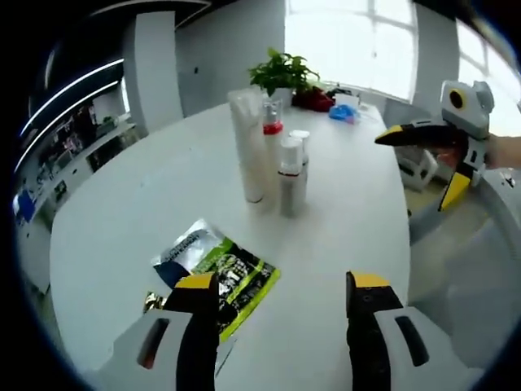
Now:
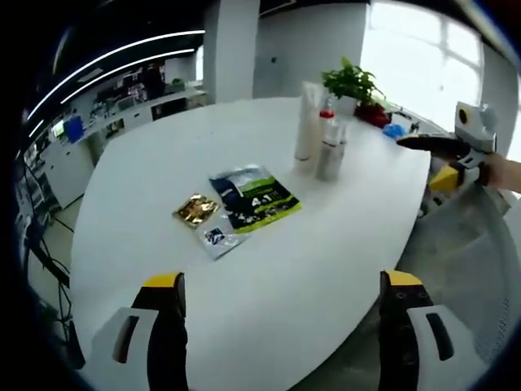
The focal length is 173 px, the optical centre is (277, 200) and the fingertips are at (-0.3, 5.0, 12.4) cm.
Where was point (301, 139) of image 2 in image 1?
[247, 177]
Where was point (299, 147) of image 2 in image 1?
[249, 186]
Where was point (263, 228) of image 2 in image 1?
[245, 322]
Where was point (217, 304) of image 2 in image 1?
out of view
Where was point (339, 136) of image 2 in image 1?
[299, 159]
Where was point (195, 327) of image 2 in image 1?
out of view
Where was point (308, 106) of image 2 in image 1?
[246, 124]
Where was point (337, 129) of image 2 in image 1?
[295, 151]
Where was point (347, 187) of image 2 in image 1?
[322, 215]
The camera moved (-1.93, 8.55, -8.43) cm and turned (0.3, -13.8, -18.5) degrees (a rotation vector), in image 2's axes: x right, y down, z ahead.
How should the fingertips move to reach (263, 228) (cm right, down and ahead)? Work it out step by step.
Match in image 1: (245, 322)
Lens distortion: too large to triangulate
Depth by eye ≈ 24.6 cm
Right of the camera = (x − centre x) × depth / focal length = (263 − 277) × 24.6 / 173 = -2.0 cm
Down from the camera = (y − centre y) × depth / focal length = (228 − 200) × 24.6 / 173 = 4.0 cm
Offset = (right, down, depth) − fingertips = (-2.0, 4.0, 24.6) − (-0.3, 5.0, 12.4) = (-1.7, -1.0, 12.2) cm
Is that point where the fingertips would close? no
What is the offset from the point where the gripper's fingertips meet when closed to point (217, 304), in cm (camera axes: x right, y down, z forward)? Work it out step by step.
Match in image 1: out of view, so can't triangulate
Depth by eye ≈ 15.8 cm
Right of the camera ≈ -6.6 cm
Down from the camera ≈ 11.4 cm
Offset = (right, down, depth) − fingertips = (-6.6, 11.4, 15.8) − (-0.3, 5.0, 12.4) = (-6.3, 6.4, 3.4) cm
Is that point where the fingertips would close? no
